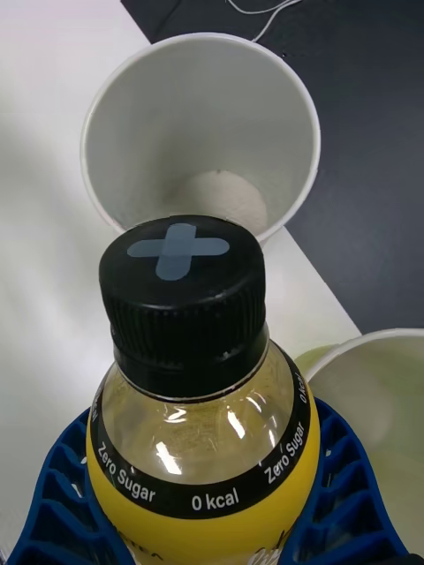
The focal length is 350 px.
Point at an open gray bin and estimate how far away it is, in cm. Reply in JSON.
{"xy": [199, 133], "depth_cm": 43.6}
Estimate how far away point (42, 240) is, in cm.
54.9
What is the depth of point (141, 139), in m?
0.39
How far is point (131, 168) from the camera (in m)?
0.39
